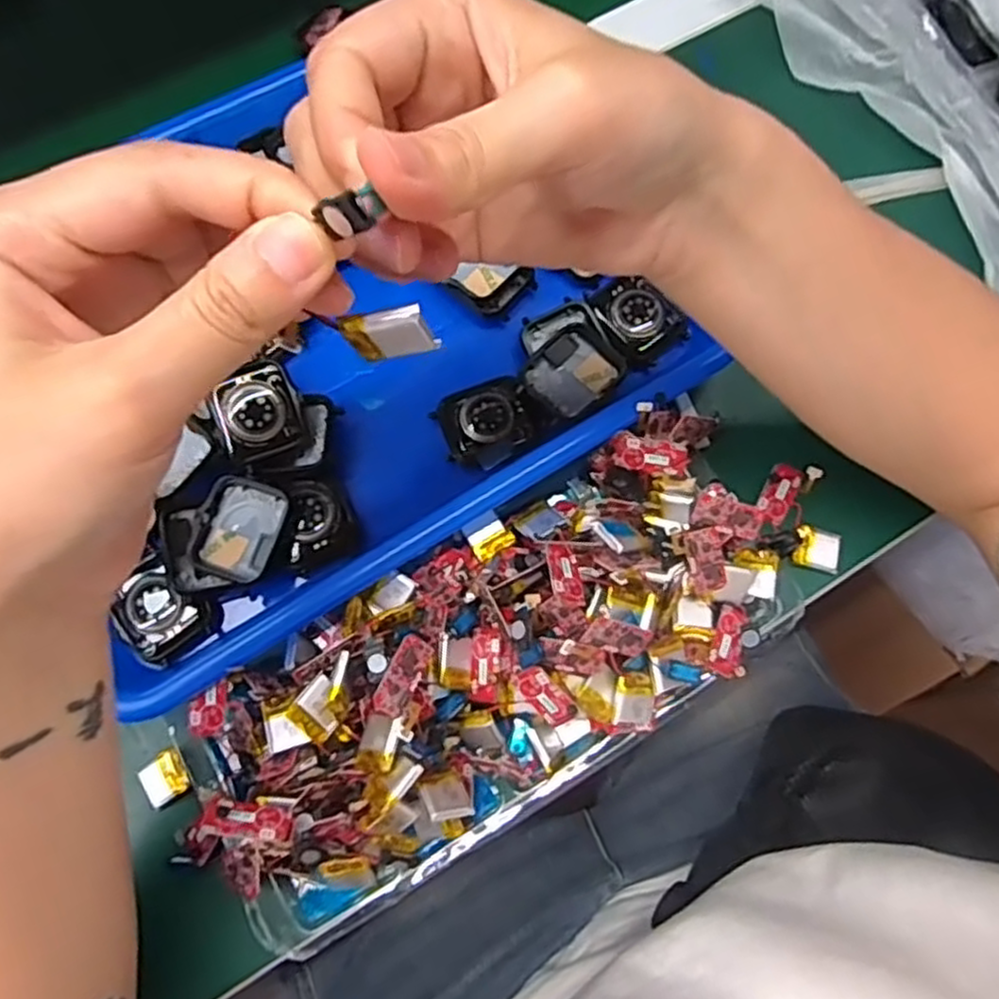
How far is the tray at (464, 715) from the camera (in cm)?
30.9
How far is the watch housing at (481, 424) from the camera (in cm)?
33.5
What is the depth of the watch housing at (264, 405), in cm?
32.0
